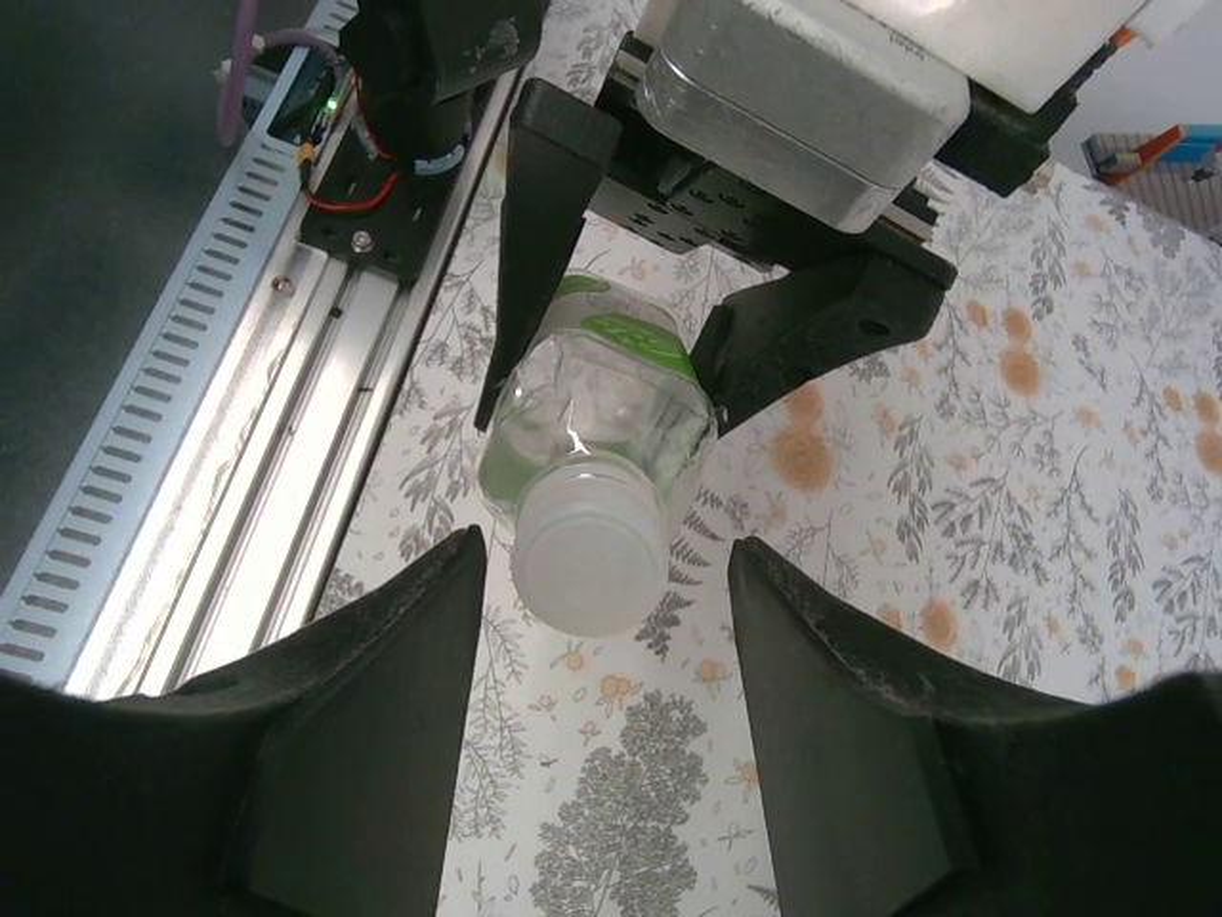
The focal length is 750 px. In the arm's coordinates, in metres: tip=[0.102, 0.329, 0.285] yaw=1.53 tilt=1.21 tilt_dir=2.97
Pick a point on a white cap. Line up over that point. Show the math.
White cap: pixel (592, 553)
Spot straight below the gripper: (605, 552)
Offset right in the picture ≈ -0.003 m
Offset up in the picture ≈ 0.000 m
Picture right, in the arm's axes = (cos(yaw), sin(yaw)) = (cos(1.53), sin(1.53)) = (0.041, 0.999)
Picture up, in the arm's axes = (-sin(yaw), cos(yaw)) = (-0.999, 0.041)
Move = offset right * picture right + offset up * picture up = -0.003 * (0.041, 0.999) + 0.000 * (-0.999, 0.041) = (0.000, -0.003) m
Goal = tip + move = (0.102, 0.329) + (0.000, -0.003) = (0.102, 0.326) m
Distance to move = sqrt(0.000^2 + (-0.003)^2) = 0.003 m
Lined up to begin with (within 0.02 m)? 0.003 < 0.02, so yes
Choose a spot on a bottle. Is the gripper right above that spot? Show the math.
Bottle: pixel (604, 428)
Spot straight below the gripper: (605, 552)
Offset right in the picture ≈ 0.006 m
Offset up in the picture ≈ 0.033 m
Picture right, in the arm's axes = (cos(yaw), sin(yaw)) = (cos(1.53), sin(1.53)) = (0.041, 0.999)
Picture up, in the arm's axes = (-sin(yaw), cos(yaw)) = (-0.999, 0.041)
Move = offset right * picture right + offset up * picture up = 0.006 * (0.041, 0.999) + 0.033 * (-0.999, 0.041) = (-0.033, 0.007) m
Goal = tip + move = (0.102, 0.329) + (-0.033, 0.007) = (0.069, 0.336) m
Distance to move = sqrt((-0.033)^2 + 0.007^2) = 0.034 m
Lined up (within 0.02 m)? 0.034 >= 0.02, so no
